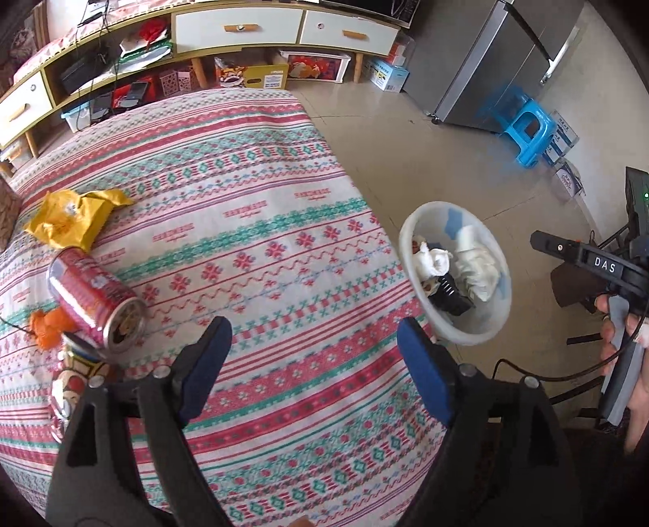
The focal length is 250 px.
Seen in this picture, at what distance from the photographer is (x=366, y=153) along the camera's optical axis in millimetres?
793

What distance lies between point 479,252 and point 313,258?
272 mm

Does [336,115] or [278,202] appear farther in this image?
[336,115]

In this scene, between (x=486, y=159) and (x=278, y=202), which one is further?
(x=486, y=159)

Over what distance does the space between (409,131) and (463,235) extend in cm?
82.5

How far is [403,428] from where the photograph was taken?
0.525 ft

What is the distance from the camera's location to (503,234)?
80.7 centimetres

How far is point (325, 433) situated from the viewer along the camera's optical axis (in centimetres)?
15.1

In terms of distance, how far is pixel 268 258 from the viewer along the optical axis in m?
0.205

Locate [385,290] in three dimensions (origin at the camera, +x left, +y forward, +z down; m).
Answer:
(-0.066, 0.222, 0.032)

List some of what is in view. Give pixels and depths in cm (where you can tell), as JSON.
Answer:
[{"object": "red drink can", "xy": [95, 302]}, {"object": "patterned tablecloth", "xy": [264, 203], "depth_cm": 22.7}, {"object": "printed packet", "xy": [69, 385]}, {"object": "orange scrap", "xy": [47, 324]}, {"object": "crumpled yellow wrapper", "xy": [73, 219]}]

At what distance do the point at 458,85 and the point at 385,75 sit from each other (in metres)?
0.405

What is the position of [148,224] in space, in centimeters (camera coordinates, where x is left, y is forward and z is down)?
(15.3, 19.3, -2.8)

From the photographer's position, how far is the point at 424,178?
810mm

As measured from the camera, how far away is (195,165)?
0.231m

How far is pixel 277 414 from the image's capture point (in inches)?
5.97

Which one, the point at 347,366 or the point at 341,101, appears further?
the point at 341,101

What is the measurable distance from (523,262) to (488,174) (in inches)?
19.26
